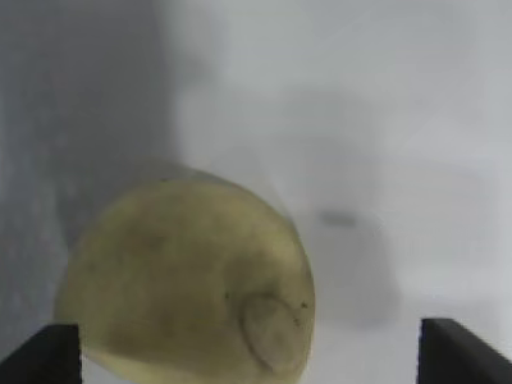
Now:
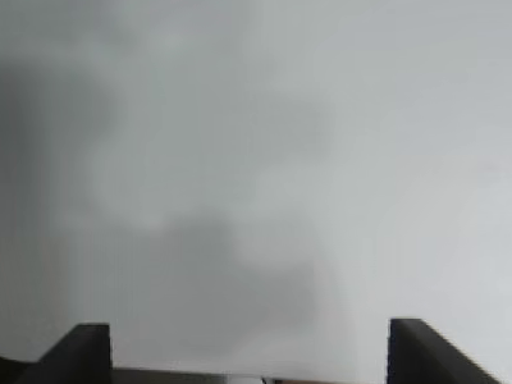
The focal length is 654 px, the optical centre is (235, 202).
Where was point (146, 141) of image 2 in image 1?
out of view
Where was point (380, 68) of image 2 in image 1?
out of view
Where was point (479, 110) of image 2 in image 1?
out of view
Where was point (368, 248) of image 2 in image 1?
out of view
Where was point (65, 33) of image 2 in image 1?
out of view
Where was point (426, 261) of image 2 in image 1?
out of view
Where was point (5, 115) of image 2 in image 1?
out of view
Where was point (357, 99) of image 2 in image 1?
out of view
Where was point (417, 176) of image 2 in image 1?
out of view
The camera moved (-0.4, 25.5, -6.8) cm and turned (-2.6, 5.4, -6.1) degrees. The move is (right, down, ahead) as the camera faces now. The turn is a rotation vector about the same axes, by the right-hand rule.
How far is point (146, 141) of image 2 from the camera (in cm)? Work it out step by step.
Match in image 1: out of view, so can't triangulate
Depth by eye ≈ 26.3 cm
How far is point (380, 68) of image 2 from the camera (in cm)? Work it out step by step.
Match in image 1: out of view, so can't triangulate
Depth by eye ≈ 25.6 cm
